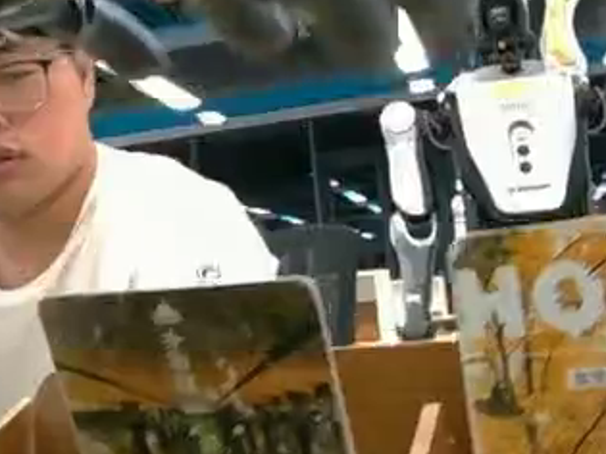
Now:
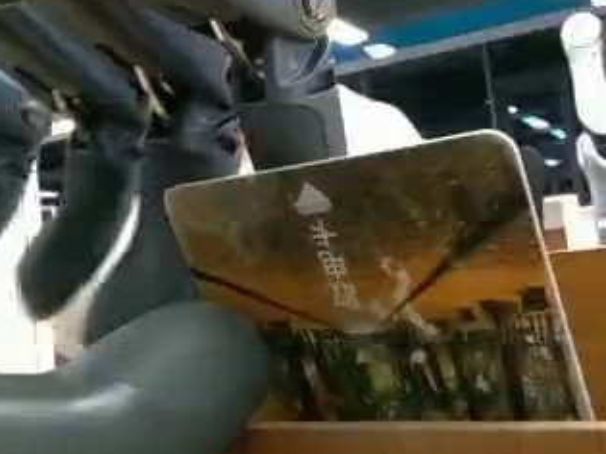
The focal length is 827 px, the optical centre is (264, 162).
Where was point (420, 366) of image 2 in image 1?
[239, 436]
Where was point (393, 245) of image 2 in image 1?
[226, 349]
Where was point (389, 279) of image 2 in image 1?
[221, 374]
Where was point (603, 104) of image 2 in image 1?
[414, 187]
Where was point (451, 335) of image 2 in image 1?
[263, 415]
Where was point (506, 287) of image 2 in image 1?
[304, 382]
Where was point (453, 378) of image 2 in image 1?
[262, 445]
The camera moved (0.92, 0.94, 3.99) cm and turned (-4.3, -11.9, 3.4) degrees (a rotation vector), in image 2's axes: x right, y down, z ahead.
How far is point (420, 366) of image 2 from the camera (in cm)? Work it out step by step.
Same point in image 1: (239, 436)
Lens distortion: small
With the camera's turn undone = (239, 436) rotated by (4.3, 11.9, -3.4) degrees = (426, 368)
Parallax in x = 426 - 420 = 6 px, too small to triangulate
Estimated depth ~ 9.1 cm
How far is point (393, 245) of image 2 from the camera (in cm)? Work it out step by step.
Same point in image 1: (226, 349)
Lens distortion: small
With the camera's turn undone = (226, 349) rotated by (4.3, 11.9, -3.4) degrees = (408, 283)
Parallax in y = 283 - 245 = 38 px
Pixels from centre = 283 - 162 = 121 px
Depth = (focal length * move down - pixels from centre * move ahead) / parallax = (827 * 0.94 - 121 * 3.99) / 38 = (777.38 - 482.79) / 38 = 294.59 / 38 = 7.8 cm
